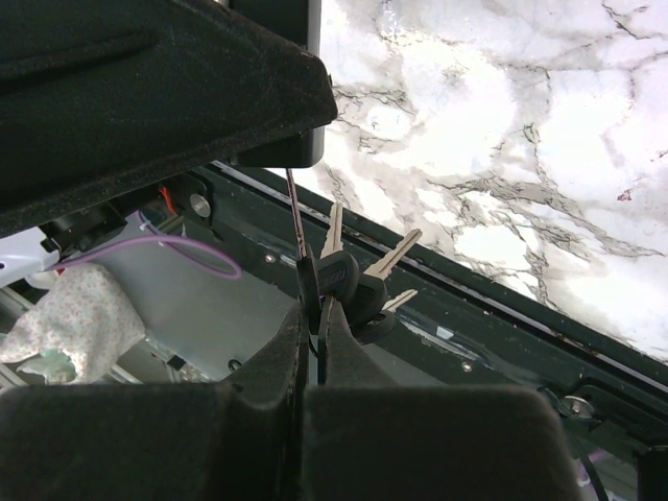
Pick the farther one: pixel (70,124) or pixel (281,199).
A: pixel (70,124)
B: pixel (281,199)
B
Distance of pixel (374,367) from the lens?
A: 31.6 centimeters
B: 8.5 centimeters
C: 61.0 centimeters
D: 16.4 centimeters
B
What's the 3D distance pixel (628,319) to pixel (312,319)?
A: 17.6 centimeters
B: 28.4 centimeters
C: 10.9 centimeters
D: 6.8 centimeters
B
